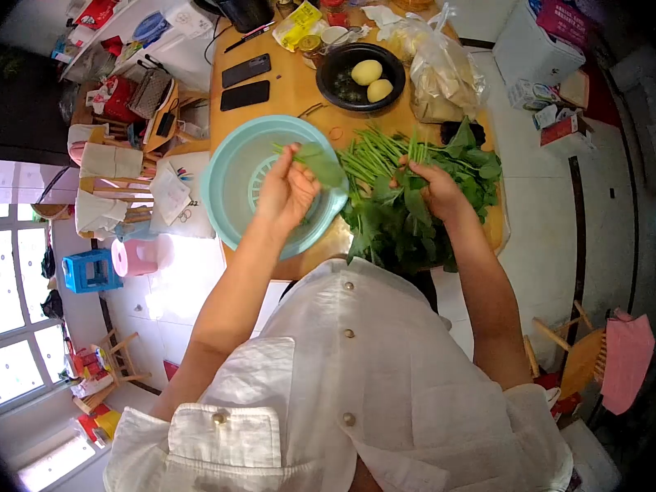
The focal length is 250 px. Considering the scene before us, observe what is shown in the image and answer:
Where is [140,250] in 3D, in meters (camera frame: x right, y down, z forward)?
(-1.417, 0.043, 1.523)

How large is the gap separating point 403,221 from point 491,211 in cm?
27.2

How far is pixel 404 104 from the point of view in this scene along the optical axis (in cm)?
54.5

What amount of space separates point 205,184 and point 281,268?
27.9 centimetres

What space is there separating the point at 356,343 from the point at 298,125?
431 millimetres

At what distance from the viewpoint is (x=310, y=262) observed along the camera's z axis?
623 mm

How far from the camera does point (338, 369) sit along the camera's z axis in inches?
7.32

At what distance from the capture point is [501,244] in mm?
540

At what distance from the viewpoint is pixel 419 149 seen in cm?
39.0

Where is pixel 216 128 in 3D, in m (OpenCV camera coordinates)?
(-0.324, -0.341, 0.625)

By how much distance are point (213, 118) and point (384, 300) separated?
0.693 m

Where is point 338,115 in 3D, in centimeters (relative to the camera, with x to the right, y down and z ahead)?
(2.8, -32.7, 57.4)

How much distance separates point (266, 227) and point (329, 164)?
4.53 inches

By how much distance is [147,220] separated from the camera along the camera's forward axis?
1.002 metres

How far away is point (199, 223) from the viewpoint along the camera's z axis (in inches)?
39.11

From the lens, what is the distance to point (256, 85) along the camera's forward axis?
602mm

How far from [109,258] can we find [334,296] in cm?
234.5

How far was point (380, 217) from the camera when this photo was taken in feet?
1.261
